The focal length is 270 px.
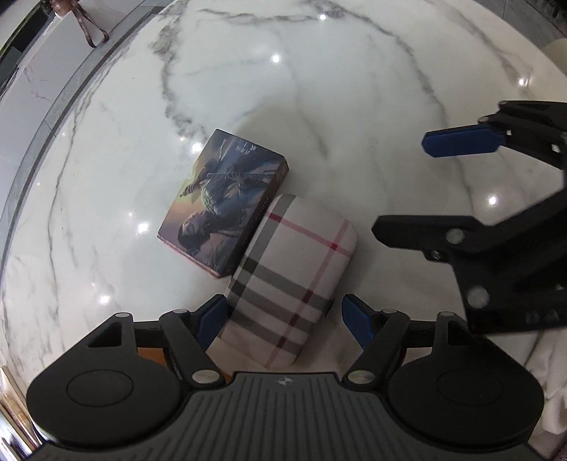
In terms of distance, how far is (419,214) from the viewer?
16.7 cm

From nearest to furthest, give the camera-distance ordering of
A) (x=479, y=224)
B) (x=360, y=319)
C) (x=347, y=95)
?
(x=479, y=224)
(x=360, y=319)
(x=347, y=95)

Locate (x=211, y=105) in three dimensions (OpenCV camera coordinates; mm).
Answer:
(-63, -112, 200)

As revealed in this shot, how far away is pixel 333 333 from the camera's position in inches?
6.54

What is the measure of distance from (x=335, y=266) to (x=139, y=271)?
0.153 meters

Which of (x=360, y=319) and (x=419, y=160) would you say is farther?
(x=419, y=160)

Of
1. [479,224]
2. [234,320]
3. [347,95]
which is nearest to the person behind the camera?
[479,224]

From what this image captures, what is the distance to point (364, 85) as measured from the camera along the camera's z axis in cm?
18.3

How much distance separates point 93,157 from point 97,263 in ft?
0.373

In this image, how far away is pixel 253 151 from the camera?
163mm

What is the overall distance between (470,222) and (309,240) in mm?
92

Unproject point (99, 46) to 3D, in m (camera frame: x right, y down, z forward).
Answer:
(-0.290, -0.297, 0.252)

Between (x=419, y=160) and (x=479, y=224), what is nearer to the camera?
(x=479, y=224)

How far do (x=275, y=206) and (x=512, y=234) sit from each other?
5.07 inches

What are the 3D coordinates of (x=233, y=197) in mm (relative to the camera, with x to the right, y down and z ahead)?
(-32, -24, 161)

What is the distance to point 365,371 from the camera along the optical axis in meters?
0.063

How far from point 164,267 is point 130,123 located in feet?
0.493

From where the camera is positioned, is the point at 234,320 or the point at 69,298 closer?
the point at 234,320

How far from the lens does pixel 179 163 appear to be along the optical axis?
19.7cm

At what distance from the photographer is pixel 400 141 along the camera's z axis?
174 mm

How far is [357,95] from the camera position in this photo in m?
0.183

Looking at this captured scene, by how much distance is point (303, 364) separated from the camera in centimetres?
16.6

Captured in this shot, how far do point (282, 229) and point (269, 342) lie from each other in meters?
0.069
